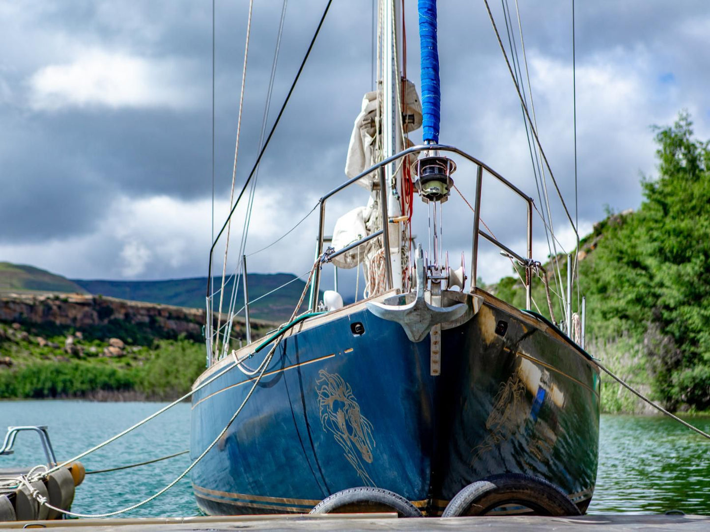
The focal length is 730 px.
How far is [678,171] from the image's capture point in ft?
114

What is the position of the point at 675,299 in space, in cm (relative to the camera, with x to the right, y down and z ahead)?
(1331, 138, 3012)

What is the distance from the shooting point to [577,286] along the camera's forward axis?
901 cm

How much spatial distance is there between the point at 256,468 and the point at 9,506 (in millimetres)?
2226

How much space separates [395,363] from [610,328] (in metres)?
29.1

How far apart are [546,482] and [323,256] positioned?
286 cm

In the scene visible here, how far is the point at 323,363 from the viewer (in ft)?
20.7

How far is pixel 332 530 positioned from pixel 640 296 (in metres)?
30.0

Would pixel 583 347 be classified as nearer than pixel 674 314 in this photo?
Yes

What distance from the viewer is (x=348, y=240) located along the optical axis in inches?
348

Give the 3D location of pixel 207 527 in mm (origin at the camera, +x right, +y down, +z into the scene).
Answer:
(-951, 1686, 4672)

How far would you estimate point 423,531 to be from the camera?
440 cm

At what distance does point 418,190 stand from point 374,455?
2.32 m

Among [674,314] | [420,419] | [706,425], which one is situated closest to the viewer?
[420,419]

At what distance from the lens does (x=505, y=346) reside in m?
6.19

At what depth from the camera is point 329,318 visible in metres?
6.27

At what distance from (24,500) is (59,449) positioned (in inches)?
691

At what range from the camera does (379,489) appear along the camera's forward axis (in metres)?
5.50

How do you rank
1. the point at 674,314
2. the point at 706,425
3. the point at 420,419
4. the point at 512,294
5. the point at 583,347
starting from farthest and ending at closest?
the point at 512,294 → the point at 674,314 → the point at 706,425 → the point at 583,347 → the point at 420,419

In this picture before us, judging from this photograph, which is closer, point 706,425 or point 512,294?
point 706,425

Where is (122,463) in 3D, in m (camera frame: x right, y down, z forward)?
(-5.89, 4.99, 18.38)

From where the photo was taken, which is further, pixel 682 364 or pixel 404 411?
pixel 682 364

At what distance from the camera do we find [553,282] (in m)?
69.8
